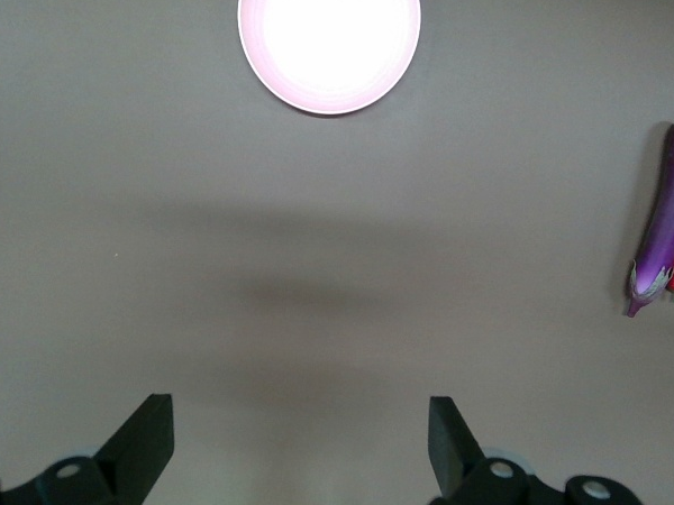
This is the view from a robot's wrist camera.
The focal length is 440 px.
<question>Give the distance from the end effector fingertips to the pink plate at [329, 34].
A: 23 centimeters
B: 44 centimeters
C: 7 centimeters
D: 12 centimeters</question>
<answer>B: 44 centimeters</answer>
